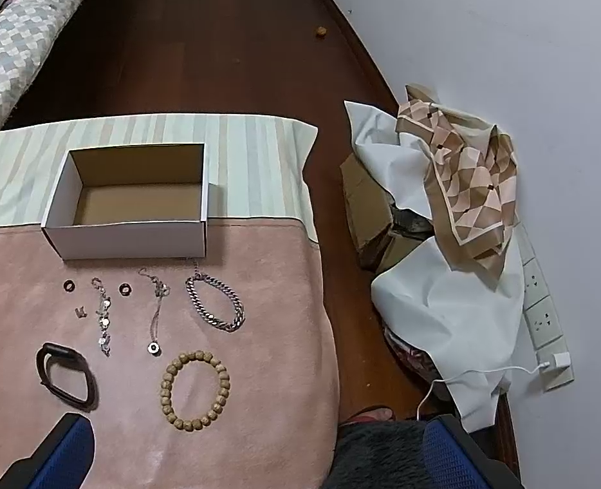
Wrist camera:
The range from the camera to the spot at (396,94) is 137.0 centimetres.
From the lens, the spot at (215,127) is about 58.3 centimetres away.
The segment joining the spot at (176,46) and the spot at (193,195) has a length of 134.7 centimetres.
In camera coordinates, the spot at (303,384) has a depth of 39.6 centimetres.
